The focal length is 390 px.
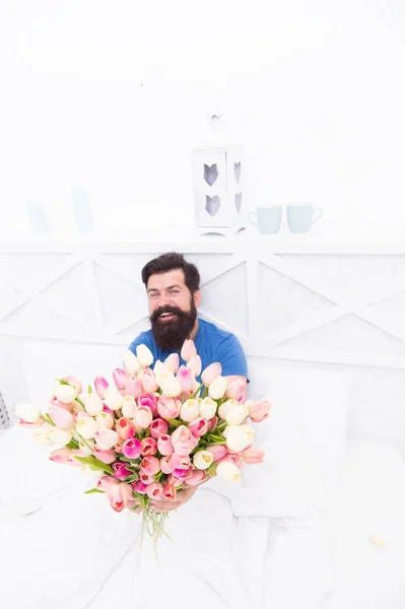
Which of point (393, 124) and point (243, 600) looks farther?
point (393, 124)

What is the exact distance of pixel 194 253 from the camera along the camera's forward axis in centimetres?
167

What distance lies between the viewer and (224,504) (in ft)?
4.24

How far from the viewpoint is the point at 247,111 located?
1630 millimetres

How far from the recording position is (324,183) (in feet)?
5.40

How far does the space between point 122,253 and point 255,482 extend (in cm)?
108

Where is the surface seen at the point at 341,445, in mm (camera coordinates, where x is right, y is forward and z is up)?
(564, 1600, -570)

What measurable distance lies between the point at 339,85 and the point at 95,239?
119 centimetres

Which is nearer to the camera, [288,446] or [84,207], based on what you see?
[288,446]

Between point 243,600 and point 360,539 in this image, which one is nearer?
point 243,600

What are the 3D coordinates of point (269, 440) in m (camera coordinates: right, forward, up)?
(0.27, 1.57, -0.54)

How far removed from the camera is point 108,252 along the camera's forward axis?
70.2 inches

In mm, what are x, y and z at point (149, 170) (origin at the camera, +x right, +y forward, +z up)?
(-245, 1832, 625)

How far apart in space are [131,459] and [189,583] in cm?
49

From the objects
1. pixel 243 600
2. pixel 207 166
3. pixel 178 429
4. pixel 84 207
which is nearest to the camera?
pixel 178 429

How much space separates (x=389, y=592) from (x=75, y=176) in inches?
80.7

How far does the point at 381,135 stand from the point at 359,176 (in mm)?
161

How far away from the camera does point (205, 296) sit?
1.77m

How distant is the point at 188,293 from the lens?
5.34ft

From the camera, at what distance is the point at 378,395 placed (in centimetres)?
169

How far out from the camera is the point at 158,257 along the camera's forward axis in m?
1.62

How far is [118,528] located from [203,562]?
11.9 inches

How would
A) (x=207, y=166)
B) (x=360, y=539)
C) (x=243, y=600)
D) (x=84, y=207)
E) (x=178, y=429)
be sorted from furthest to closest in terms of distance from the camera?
1. (x=84, y=207)
2. (x=207, y=166)
3. (x=360, y=539)
4. (x=243, y=600)
5. (x=178, y=429)
